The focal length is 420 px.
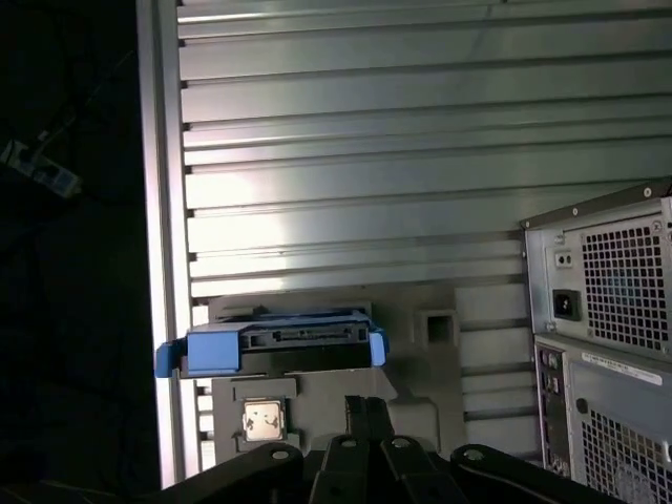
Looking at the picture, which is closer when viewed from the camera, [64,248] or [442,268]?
[442,268]

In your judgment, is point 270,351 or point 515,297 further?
point 515,297

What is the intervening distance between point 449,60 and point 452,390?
0.301 m

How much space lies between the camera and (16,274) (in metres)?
1.182

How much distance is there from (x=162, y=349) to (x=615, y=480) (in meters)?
0.291

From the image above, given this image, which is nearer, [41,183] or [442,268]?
[442,268]

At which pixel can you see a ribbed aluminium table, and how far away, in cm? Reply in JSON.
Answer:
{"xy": [368, 158], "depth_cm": 37.9}

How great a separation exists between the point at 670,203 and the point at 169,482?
418 mm

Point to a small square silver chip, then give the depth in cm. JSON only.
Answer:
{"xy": [264, 421], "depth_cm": 34.6}

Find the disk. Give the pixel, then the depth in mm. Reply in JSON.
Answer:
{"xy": [275, 348], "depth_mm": 218}

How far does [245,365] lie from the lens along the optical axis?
0.216m

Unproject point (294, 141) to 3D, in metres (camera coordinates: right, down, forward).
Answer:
(-0.038, -0.106, 0.379)

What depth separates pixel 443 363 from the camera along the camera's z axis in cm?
36.6

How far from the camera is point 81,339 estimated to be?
46.59 inches

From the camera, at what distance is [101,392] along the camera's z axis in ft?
3.873

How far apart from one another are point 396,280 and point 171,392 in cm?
22.4

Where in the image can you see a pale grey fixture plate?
(420, 392)

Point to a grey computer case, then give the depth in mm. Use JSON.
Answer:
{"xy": [604, 316], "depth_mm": 286}

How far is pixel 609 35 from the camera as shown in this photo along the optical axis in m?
0.387

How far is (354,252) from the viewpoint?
37.5cm

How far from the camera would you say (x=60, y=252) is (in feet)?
3.903

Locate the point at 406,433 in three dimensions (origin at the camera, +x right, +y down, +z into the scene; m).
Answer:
(0.038, 0.095, 0.224)
